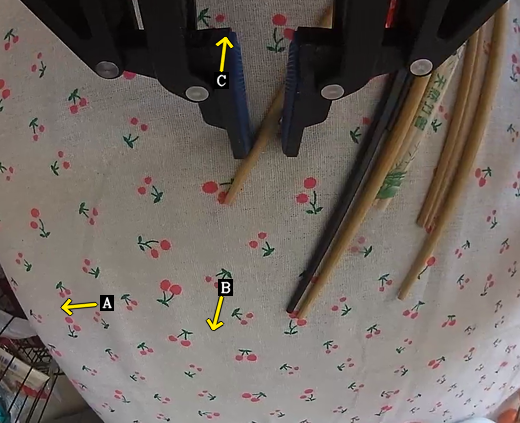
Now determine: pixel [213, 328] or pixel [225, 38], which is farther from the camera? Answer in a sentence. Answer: Depth comparison of pixel [213, 328] and pixel [225, 38]: the farther is pixel [213, 328].
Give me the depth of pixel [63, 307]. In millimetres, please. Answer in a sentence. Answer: The camera sees pixel [63, 307] at a depth of 153mm.
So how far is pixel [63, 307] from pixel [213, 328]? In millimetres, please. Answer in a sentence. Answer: As the crow flies, pixel [63, 307] to pixel [213, 328] is 103mm.
